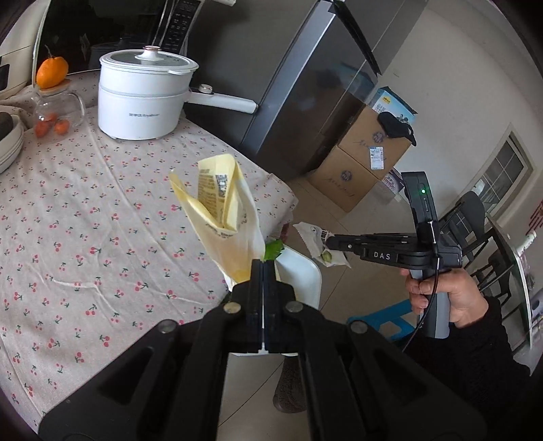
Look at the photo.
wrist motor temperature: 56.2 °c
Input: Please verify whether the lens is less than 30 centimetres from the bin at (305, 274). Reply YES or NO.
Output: NO
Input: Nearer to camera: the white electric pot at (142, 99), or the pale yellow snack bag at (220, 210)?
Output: the pale yellow snack bag
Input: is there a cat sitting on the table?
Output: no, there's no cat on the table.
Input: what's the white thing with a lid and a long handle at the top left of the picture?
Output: it's a white cooking pot with a lid.
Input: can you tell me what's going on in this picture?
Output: a black gripper is holding a pale yellow bag over a white bin next to a table with a patterned cloth, while a person on the right holds another gripper device with a small packet in it.
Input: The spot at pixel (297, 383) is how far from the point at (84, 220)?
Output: 55.3 centimetres
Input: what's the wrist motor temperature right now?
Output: 56.2 °c
